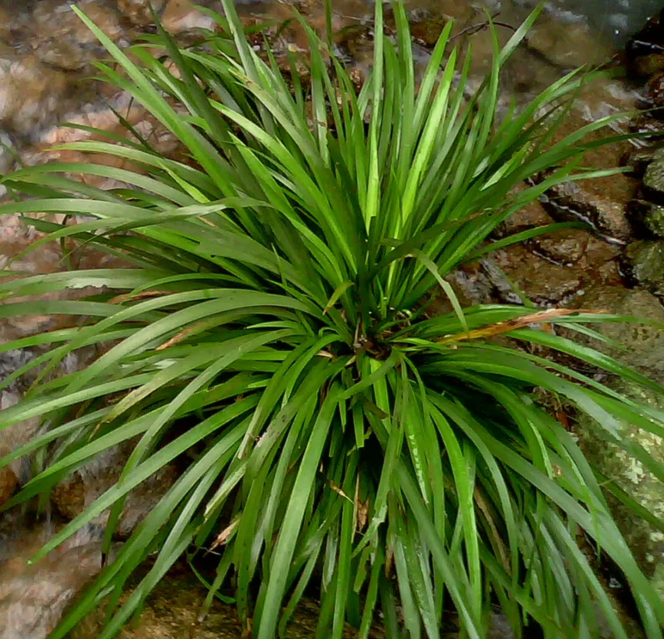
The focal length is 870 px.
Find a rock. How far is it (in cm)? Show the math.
Position in the image: (104, 480)
Edges: (51, 493), (172, 484)
Span in the image = √((172 − 51)² + (493 − 484)²) = 121 px
Actual span ≈ 10.5 cm
Depth = focal length × actual span / span in the image = 870 × 10.5 / 121 = 75.5 cm
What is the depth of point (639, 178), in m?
0.954
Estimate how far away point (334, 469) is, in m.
0.676
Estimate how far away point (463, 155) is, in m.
0.768
